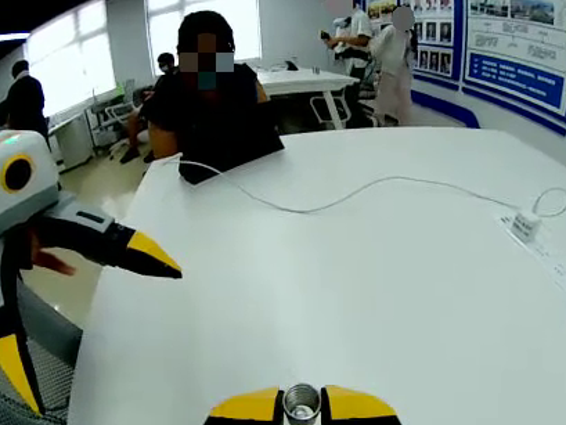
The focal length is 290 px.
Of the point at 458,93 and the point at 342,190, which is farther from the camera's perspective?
the point at 458,93

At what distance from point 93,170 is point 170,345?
409.5 cm

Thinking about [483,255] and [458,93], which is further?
[458,93]

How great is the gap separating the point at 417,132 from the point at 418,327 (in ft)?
2.173

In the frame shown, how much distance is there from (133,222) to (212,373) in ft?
1.053

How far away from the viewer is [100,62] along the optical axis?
3.453m

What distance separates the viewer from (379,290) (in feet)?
0.906

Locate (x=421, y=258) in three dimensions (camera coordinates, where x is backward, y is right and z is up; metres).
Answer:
(-0.310, 0.161, -0.050)

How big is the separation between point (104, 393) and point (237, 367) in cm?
13.3

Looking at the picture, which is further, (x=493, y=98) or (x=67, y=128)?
(x=67, y=128)

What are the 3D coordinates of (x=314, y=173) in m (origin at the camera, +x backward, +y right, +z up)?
(-0.523, 0.057, 0.071)

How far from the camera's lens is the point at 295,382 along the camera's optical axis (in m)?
0.200

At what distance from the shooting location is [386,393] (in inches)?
7.15

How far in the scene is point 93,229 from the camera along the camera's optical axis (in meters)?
0.189

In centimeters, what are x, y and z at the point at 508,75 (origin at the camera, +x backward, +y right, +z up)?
(-162.3, 174.2, 118.8)

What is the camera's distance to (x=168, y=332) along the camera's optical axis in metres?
0.251

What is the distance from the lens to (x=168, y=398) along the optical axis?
0.627 feet

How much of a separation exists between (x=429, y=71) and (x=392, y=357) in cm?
328.5

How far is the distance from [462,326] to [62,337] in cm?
41.7

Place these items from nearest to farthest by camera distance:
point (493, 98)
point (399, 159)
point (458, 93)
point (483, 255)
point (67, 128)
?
point (483, 255)
point (399, 159)
point (493, 98)
point (458, 93)
point (67, 128)

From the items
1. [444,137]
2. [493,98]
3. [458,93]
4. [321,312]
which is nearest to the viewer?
[321,312]

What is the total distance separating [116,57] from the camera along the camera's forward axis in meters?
3.494

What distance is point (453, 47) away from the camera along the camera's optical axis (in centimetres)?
214.3
